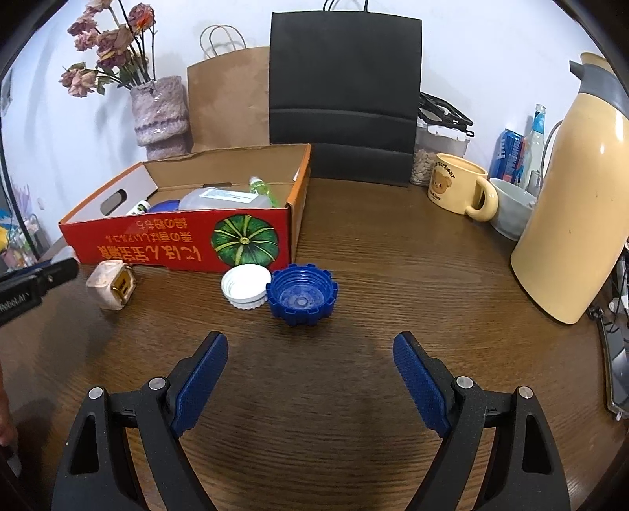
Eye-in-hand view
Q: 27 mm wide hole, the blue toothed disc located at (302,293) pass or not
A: no
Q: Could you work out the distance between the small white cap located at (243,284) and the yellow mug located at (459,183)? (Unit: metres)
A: roughly 0.328 m
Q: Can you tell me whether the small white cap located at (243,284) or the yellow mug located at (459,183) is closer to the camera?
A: the small white cap
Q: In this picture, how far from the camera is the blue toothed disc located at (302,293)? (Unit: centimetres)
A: roughly 18.0 cm
